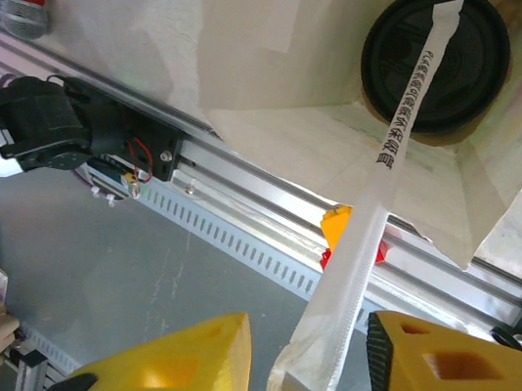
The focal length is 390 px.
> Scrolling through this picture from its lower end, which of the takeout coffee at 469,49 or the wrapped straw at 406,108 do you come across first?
the wrapped straw
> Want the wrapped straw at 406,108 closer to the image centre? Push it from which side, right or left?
right
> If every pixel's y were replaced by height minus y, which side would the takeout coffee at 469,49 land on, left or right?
right
